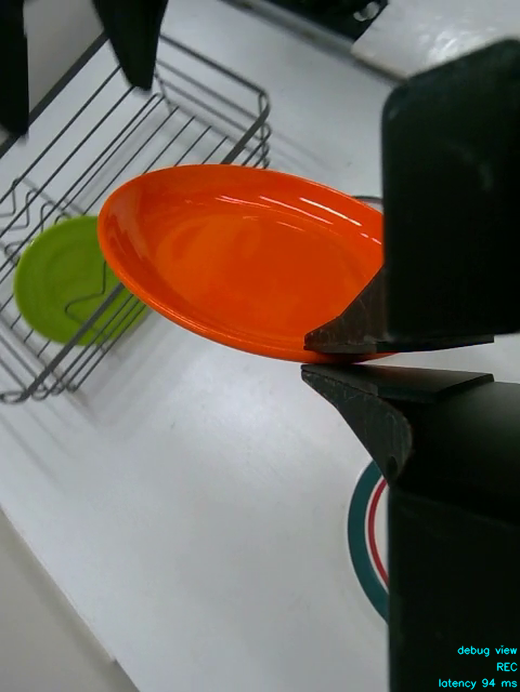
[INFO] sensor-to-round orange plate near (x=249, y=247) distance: 7.4 in
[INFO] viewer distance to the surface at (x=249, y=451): 17.7 in
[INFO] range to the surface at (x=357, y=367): 4.9 in
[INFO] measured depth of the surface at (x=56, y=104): 25.3 in
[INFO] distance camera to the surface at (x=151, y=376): 19.5 in
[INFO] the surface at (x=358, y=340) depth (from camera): 3.7 in
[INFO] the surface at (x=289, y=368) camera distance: 18.2 in
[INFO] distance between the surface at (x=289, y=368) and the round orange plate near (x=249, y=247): 11.2 in
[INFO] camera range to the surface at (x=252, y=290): 6.6 in
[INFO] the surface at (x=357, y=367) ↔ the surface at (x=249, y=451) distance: 13.6 in
